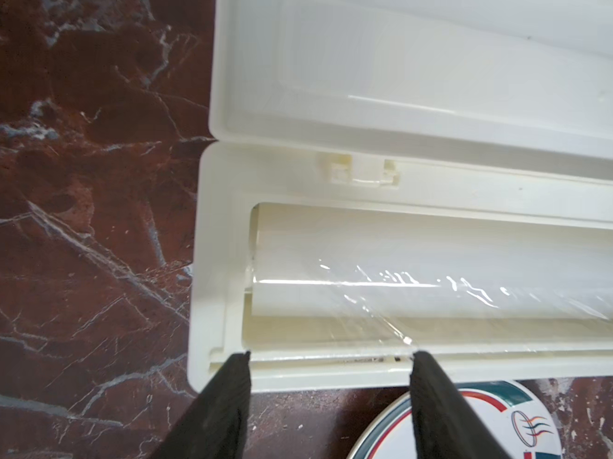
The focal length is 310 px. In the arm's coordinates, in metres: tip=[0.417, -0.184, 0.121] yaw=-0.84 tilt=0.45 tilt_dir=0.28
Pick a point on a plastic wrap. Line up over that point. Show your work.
Plastic wrap: at (366, 282)
Where the gripper would land: (310, 314)
Offset right in the picture ≈ 0.024 m
Offset up in the picture ≈ 0.012 m
Picture right, in the arm's axes = (cos(yaw), sin(yaw)) = (cos(-0.84), sin(-0.84)) = (0.667, -0.745)
Picture up, in the arm's axes = (-sin(yaw), cos(yaw)) = (0.745, 0.667)
Move = offset right · picture right + offset up · picture up = 0.024 · (0.667, -0.745) + 0.012 · (0.745, 0.667) = (0.025, -0.010) m
New position = tip + move = (0.417, -0.184) + (0.025, -0.010) = (0.442, -0.194) m
Length of the move = √(0.025² + (-0.010)²) = 0.027 m
Lined up before moving (within 0.02 m)? 0.027 ≥ 0.02, so no
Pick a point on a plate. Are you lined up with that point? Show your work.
Plate: at (508, 407)
Where the gripper would land: (310, 314)
Offset right in the picture ≈ 0.157 m
Offset up in the picture ≈ -0.108 m
Picture right, in the arm's axes = (cos(yaw), sin(yaw)) = (cos(-0.84), sin(-0.84)) = (0.667, -0.745)
Picture up, in the arm's axes = (-sin(yaw), cos(yaw)) = (0.745, 0.667)
Move = offset right · picture right + offset up · picture up = 0.157 · (0.667, -0.745) + (-0.108) · (0.745, 0.667) = (0.024, -0.189) m
New position = tip + move = (0.417, -0.184) + (0.024, -0.189) = (0.441, -0.373) m
Length of the move = √(0.024² + (-0.189)²) = 0.191 m
Lined up (within 0.02 m)? 0.191 ≥ 0.02, so no
